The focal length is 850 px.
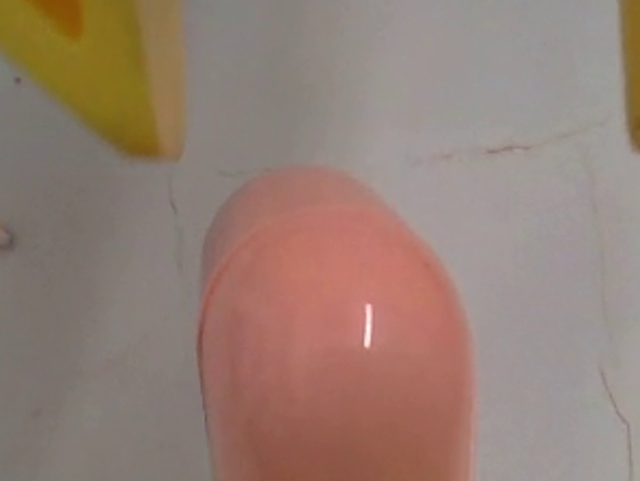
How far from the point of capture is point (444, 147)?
0.274 metres

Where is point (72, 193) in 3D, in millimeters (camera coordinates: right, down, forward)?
(-85, -16, 296)

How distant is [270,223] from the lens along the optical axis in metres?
0.065

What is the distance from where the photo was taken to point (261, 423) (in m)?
0.060

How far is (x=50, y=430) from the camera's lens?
256 millimetres

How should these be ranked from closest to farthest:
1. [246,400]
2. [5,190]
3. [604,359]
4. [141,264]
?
[246,400]
[604,359]
[141,264]
[5,190]

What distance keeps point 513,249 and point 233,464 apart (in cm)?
20.2

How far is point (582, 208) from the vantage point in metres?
0.255

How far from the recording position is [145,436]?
0.249 m

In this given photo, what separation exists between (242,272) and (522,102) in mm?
230

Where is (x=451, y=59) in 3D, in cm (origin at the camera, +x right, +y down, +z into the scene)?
(4.4, -6.0, 29.0)

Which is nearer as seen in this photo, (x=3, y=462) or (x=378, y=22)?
(x=3, y=462)

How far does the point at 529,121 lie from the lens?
10.73 inches

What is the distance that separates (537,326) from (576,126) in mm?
69

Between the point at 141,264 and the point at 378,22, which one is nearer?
the point at 141,264

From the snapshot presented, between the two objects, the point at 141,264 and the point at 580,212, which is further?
the point at 141,264

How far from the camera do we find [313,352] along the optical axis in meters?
0.059

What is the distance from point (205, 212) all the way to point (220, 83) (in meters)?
0.052

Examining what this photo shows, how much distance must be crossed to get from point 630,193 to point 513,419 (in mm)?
79

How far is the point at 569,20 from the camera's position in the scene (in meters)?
0.288

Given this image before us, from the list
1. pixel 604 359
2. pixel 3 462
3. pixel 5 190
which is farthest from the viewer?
pixel 5 190

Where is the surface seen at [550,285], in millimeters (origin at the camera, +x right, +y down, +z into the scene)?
(67, 13, 246)

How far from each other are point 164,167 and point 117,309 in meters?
0.053
